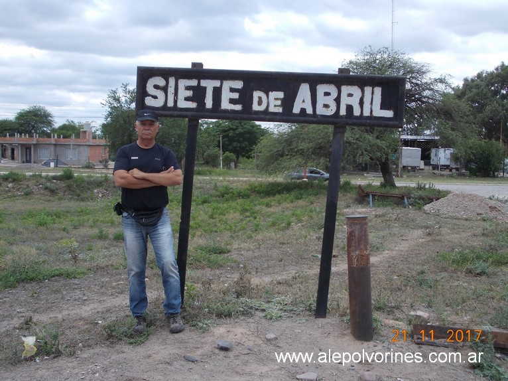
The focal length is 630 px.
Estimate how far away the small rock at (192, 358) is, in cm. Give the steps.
Edges: (183, 357), (198, 360)
Actual span ≈ 10.9 cm
Span in pixels = √((198 - 183)² + (360 - 357)²) = 15 px
Depth = focal length × actual span / span in pixels = 630 × 10.9 / 15 = 457.8 cm
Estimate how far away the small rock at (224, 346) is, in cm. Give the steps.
Edges: (216, 345), (232, 345)
Actual span ≈ 11.6 cm
Span in pixels = 232 - 216 = 16 px
Depth = focal length × actual span / span in pixels = 630 × 11.6 / 16 = 456.8 cm
